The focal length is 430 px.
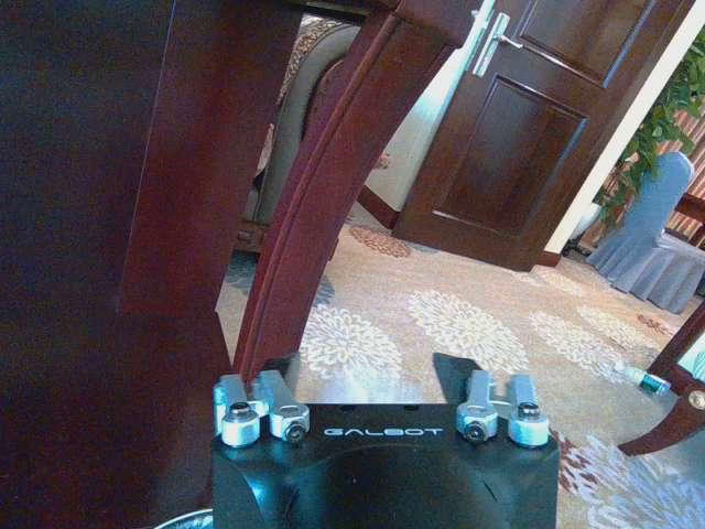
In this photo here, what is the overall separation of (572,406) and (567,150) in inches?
50.19

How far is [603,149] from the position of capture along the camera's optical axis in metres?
2.063

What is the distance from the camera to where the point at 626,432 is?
1.252 m

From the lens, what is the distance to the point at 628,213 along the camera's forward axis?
2.873 metres

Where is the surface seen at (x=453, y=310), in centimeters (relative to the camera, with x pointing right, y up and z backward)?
(38.5, -15.7, -156.9)

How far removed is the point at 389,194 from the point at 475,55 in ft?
2.303

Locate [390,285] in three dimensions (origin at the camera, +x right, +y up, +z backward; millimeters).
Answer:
(156, -68, -1560)

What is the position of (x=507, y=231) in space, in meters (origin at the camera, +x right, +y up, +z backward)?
(0.811, 0.178, -2.185)

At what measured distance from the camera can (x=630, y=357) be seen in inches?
71.12

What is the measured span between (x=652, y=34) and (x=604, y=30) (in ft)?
0.785

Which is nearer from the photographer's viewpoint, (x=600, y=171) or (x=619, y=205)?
(x=600, y=171)

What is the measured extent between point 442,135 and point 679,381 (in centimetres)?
131.2

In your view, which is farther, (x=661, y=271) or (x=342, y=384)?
(x=661, y=271)

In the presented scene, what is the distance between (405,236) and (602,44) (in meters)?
1.155

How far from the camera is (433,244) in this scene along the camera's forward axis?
211.5 cm

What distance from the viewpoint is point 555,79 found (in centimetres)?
184.1

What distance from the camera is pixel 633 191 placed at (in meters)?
2.858

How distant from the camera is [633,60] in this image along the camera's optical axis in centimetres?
186.7

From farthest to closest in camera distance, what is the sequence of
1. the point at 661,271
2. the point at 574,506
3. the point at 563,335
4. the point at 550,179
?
1. the point at 661,271
2. the point at 550,179
3. the point at 563,335
4. the point at 574,506

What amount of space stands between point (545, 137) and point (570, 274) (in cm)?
105.0

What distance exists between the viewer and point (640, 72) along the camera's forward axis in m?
1.905

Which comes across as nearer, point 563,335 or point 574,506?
point 574,506

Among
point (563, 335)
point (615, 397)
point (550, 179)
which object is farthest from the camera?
point (550, 179)
